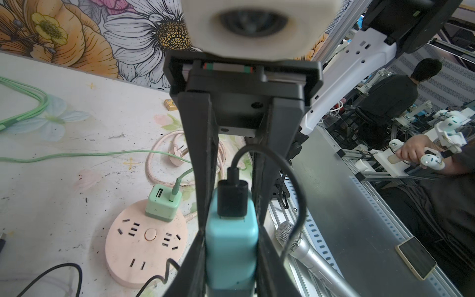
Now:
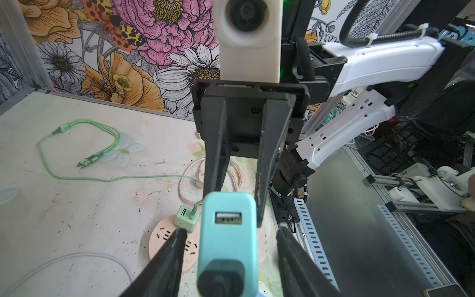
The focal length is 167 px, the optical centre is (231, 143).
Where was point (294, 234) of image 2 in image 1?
[286, 210]
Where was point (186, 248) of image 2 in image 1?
[165, 242]
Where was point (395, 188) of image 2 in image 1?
[360, 160]
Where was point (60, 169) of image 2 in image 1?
out of view
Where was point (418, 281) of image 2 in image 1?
[389, 239]
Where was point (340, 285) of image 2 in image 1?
[334, 255]
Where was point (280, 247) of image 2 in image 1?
on the gripper
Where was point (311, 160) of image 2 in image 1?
[304, 124]
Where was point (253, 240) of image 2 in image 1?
moved
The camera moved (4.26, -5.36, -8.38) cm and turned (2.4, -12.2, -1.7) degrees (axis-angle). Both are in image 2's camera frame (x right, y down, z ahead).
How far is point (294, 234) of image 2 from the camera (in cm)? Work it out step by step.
In image 1: (286, 210)
Lens distortion: small, but non-square pixels can throw off triangulation
Estimated depth ≈ 44.3 cm
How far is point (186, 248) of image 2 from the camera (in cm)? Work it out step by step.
In image 1: (165, 242)
Lens distortion: small, but non-square pixels can throw off triangulation
Estimated depth ≈ 32.3 cm
